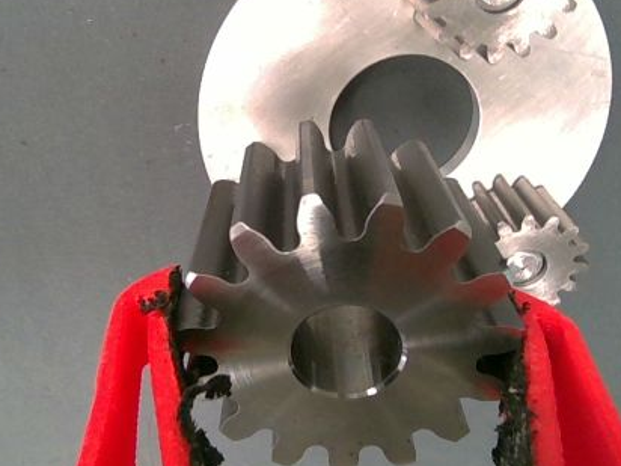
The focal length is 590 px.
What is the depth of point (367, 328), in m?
0.088
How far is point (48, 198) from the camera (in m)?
0.218
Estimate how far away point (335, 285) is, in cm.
8.0
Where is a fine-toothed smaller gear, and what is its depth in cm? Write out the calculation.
Position in the image: (541, 246)
Endpoints: (498, 177), (564, 290)
Size in pixels = sqrt((564 - 498)^2 + (290 - 177)^2) = 131 px
Actual size ≈ 4.3 cm
Depth = focal length * actual size / size in pixels = 590 * 4.3 / 131 = 19.4 cm
